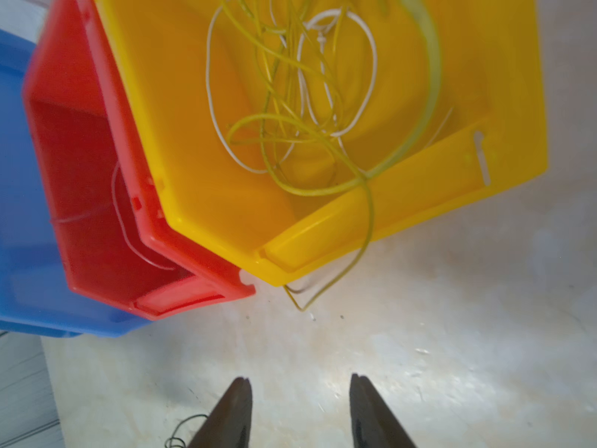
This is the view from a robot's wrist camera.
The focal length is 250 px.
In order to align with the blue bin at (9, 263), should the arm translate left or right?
left
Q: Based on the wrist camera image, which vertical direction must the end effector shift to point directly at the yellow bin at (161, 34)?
up
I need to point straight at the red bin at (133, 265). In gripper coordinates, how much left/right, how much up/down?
137 mm left, 20 mm down
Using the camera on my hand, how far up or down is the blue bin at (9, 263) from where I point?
6 mm up
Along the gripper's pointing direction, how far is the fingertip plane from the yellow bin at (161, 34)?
~87 mm
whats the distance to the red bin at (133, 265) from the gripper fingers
~175 mm
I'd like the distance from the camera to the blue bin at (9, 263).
~155 mm
